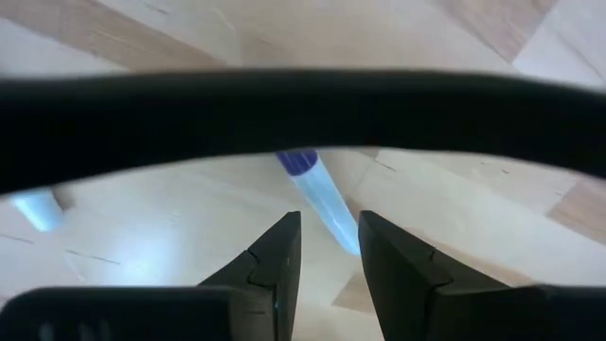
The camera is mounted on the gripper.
### Who is nearer to the camera, the spot at (80,44) or the spot at (160,296)?
The spot at (160,296).

### does the spot at (513,220) exceed 19 cm in distance from the camera
No.

### Pick the farther one: the spot at (222,29) or the spot at (168,203).
The spot at (168,203).

### Camera-to-spot at (299,320) range?
16.0 cm.

### If you stretched a string from the spot at (80,44) straight to the spot at (160,296), how long would it be?
8.7 cm.

### Give me the depth of the spot at (49,76).
9.0 cm.

